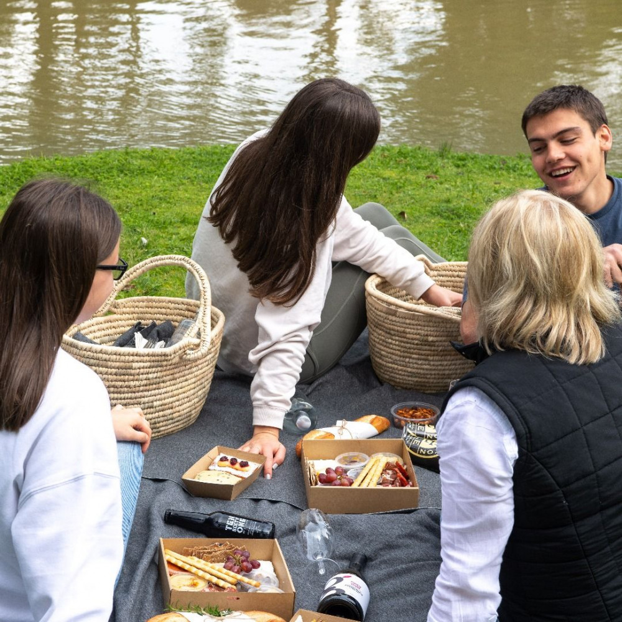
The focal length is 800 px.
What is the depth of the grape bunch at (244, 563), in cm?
228.3
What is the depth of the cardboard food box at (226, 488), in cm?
273.6
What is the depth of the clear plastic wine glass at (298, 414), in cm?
323.4
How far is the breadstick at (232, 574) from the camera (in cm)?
220.1
